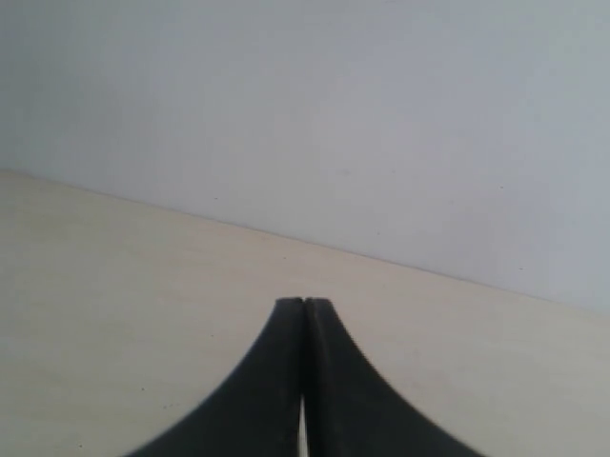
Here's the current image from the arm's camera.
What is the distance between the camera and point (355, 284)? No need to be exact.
about 65 centimetres
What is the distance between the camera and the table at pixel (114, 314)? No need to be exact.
about 45 centimetres
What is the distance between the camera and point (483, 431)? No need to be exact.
about 45 centimetres
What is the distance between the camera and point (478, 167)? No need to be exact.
about 70 centimetres
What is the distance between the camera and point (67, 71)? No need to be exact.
about 61 centimetres
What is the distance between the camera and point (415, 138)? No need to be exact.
about 68 centimetres
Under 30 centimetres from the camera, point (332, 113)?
nope
